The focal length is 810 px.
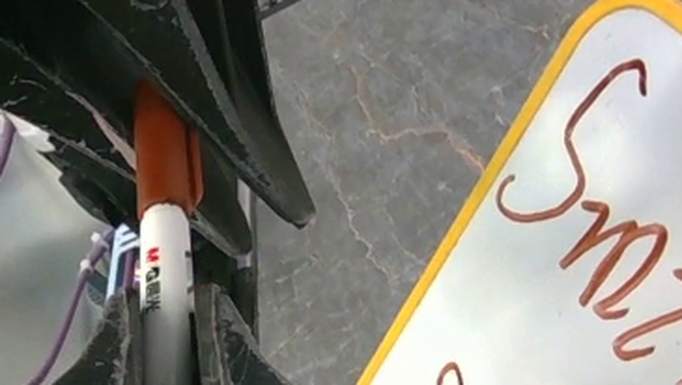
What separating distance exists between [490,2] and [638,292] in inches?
15.55

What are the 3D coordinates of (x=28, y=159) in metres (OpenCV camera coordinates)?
(-0.316, -0.034, 0.780)

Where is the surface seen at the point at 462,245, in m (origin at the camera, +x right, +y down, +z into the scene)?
(0.044, 0.020, 0.318)

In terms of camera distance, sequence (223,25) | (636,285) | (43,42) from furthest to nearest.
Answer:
(636,285) > (223,25) > (43,42)

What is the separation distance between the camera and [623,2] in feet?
0.867

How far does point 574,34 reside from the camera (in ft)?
0.918

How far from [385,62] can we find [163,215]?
47.5 cm

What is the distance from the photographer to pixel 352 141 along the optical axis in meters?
0.585

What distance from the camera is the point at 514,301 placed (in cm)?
29.1

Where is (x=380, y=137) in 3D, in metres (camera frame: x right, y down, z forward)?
(0.024, -0.038, 0.573)

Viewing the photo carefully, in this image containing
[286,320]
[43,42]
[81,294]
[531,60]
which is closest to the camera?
[43,42]

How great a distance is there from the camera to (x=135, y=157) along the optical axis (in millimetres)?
175

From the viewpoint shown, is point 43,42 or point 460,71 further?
point 460,71

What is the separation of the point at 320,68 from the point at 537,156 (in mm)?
381

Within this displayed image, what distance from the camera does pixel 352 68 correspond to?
634mm

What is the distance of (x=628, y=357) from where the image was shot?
0.813 feet

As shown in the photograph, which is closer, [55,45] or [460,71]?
[55,45]

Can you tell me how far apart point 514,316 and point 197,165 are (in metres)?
0.153

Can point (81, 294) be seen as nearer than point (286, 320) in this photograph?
No

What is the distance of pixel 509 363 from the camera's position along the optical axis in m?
0.289

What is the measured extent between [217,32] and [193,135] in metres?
0.027

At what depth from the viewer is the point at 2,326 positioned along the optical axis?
637 millimetres

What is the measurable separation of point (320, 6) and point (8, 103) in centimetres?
55.6
